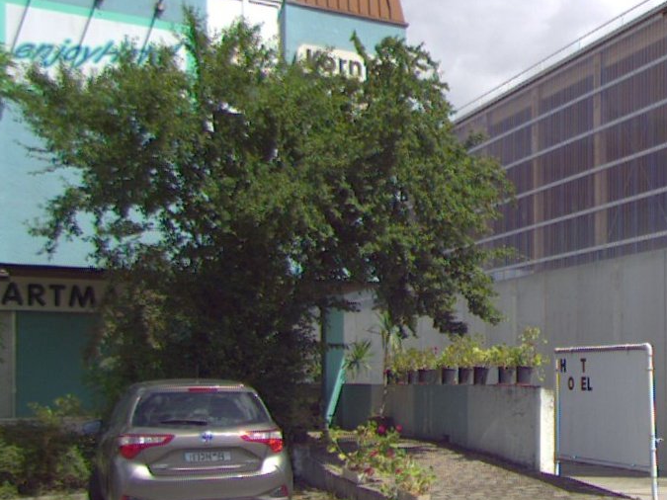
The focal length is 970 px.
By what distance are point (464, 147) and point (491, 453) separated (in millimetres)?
4370

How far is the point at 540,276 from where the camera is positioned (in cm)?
3330

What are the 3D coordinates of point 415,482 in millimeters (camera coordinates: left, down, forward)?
(-908, 2534, 11059)

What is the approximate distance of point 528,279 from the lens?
112 feet

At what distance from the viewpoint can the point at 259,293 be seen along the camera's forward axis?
14762 mm

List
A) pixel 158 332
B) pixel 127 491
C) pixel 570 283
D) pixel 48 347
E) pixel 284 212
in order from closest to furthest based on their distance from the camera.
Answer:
pixel 127 491 < pixel 284 212 < pixel 158 332 < pixel 48 347 < pixel 570 283

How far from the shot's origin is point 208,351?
14504mm

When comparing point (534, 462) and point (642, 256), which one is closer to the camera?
point (534, 462)

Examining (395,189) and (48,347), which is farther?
(48,347)

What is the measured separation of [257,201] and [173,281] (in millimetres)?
2079

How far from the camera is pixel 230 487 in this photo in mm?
9471

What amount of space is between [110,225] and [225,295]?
1796 millimetres

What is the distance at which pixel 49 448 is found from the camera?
14103mm

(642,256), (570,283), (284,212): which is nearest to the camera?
(284,212)

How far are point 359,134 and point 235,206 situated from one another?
1.88m

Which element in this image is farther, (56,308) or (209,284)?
(56,308)

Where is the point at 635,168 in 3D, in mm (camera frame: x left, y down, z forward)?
(-12721, -3487, 40510)

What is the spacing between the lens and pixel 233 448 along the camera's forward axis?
970 centimetres

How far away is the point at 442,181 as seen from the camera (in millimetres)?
13118

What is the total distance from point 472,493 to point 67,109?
25.2 ft

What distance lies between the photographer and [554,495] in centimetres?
1047

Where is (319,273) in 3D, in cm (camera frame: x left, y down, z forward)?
(16, 32, 1410)

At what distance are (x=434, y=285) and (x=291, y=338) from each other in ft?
7.38
